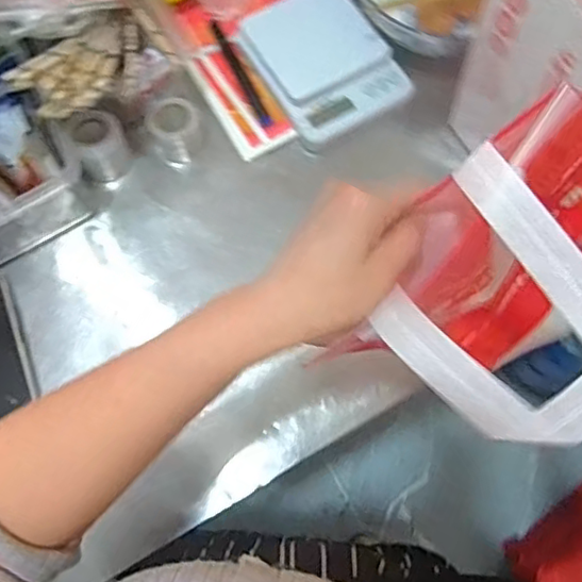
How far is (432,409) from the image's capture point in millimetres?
1299

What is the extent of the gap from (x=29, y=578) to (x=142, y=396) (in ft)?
0.335

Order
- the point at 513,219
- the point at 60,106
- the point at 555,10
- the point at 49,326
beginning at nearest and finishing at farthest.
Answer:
the point at 513,219 → the point at 555,10 → the point at 60,106 → the point at 49,326

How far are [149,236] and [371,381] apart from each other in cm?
26.4

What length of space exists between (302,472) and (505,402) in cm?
104.1

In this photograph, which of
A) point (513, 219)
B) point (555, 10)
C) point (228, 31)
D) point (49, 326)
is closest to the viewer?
point (513, 219)

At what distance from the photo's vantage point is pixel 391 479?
1300 millimetres

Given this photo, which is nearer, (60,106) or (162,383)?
(162,383)

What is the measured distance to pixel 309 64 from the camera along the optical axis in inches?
26.79

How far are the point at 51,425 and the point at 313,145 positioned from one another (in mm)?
441

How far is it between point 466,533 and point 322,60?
0.959 meters

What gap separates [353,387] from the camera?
0.608 metres

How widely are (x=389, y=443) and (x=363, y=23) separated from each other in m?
0.872

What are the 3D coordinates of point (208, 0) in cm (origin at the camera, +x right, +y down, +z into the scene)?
(-9.6, -33.6, 72.5)

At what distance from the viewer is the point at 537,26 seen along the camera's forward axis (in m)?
0.474

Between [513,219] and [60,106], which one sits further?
[60,106]

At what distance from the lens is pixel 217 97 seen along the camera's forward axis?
706 mm

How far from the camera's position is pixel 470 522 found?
4.133ft

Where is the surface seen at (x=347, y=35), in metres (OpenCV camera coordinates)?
(0.061, -0.278, 0.681)

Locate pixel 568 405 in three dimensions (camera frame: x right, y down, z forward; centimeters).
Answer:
(12.4, 5.1, 29.2)

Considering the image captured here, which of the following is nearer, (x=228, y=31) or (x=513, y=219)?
(x=513, y=219)

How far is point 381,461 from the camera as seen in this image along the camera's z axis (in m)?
1.306

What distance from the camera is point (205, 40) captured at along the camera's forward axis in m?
0.733
